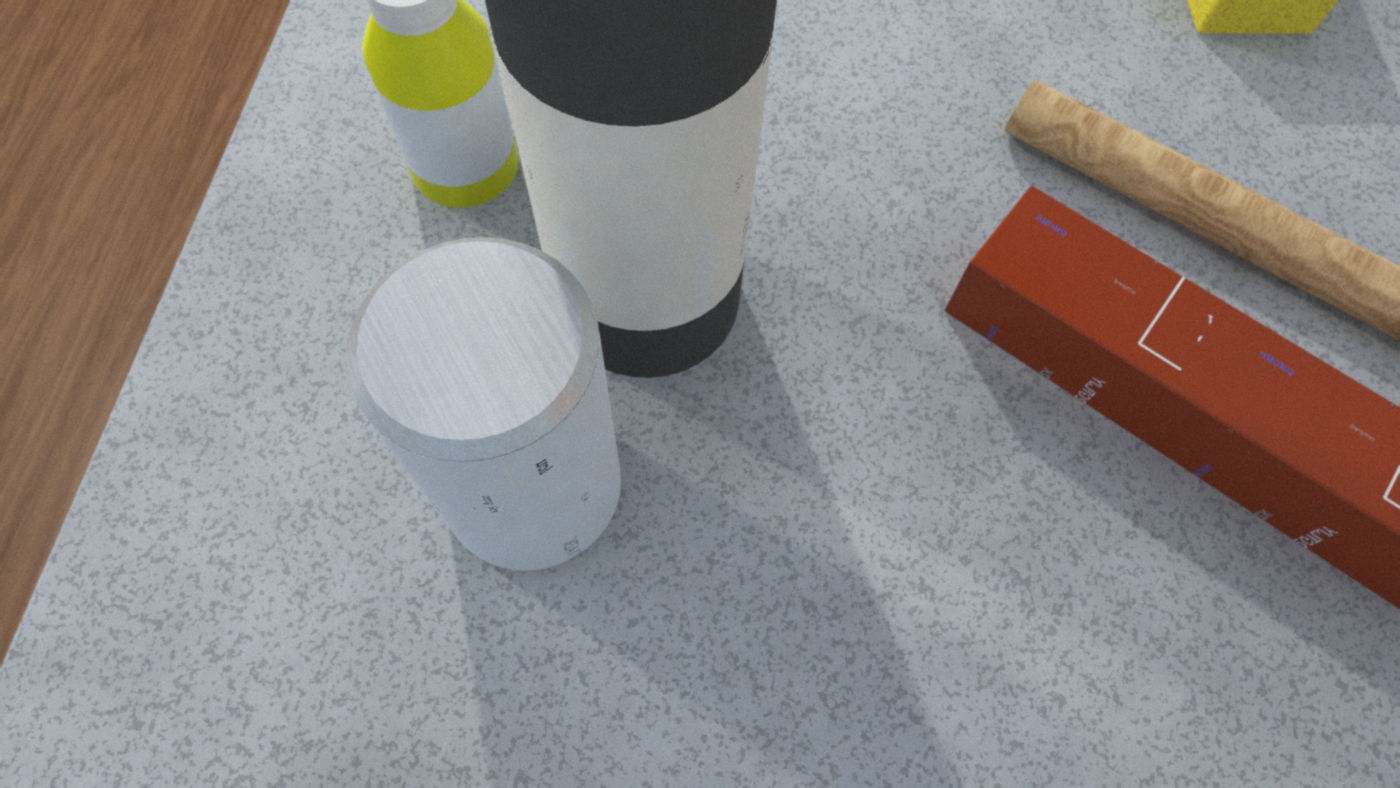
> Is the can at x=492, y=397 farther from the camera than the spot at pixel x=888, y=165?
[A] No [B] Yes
A
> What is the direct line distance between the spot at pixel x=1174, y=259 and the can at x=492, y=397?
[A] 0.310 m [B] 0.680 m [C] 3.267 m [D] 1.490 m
A
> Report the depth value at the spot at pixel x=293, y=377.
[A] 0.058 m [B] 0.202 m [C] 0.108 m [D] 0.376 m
D
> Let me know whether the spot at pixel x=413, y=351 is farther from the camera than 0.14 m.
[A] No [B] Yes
B
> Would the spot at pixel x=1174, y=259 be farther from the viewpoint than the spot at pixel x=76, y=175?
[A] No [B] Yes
A
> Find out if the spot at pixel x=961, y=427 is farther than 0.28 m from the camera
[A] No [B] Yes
B
